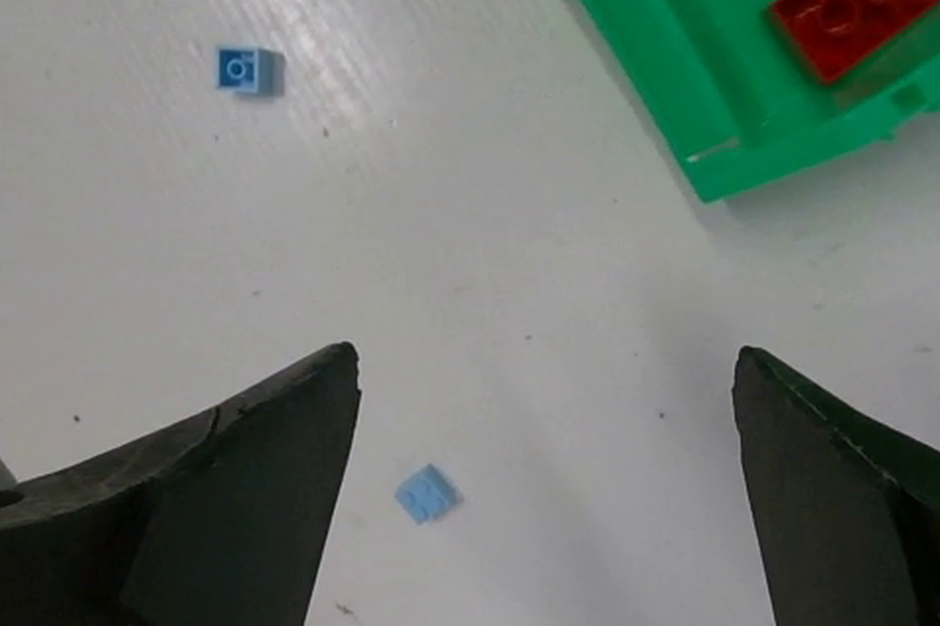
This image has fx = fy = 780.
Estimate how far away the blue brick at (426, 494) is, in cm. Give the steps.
True size ≈ 1.9 cm
Endpoints: (411, 476), (442, 514)
Size in pixels = √((442 − 411)² + (514 − 476)²) = 49 px
Depth = focal length × true size ÷ size in pixels = 780 × 1.9 ÷ 49 = 30.2 cm
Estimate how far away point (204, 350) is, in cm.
30.5
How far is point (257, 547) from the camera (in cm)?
10.3
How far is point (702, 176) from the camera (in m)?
0.24
